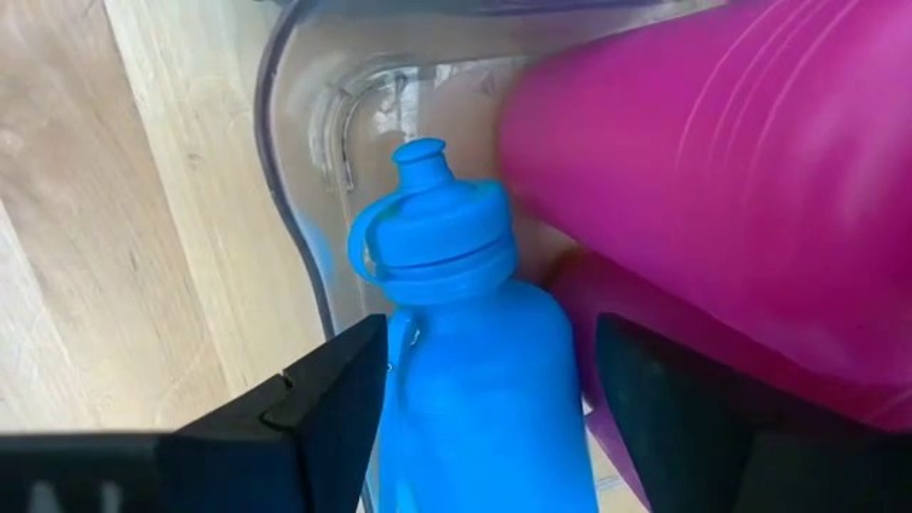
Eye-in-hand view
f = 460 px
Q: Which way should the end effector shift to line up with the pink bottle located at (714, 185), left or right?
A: right
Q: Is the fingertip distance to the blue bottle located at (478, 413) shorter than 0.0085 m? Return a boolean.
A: false
